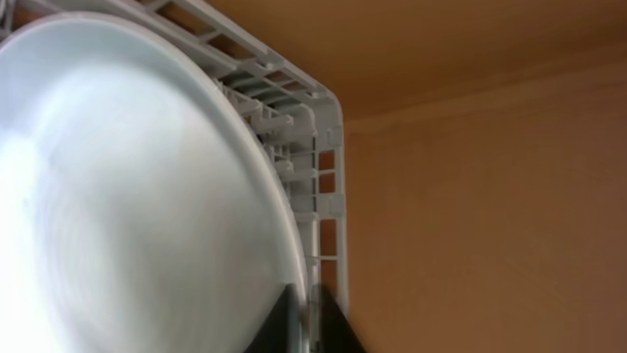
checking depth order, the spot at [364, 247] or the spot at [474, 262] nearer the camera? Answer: spot at [474, 262]
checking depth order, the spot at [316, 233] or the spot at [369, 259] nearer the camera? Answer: spot at [316, 233]
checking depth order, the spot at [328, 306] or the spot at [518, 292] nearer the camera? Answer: spot at [328, 306]
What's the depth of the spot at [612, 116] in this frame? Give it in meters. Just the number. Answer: 0.431
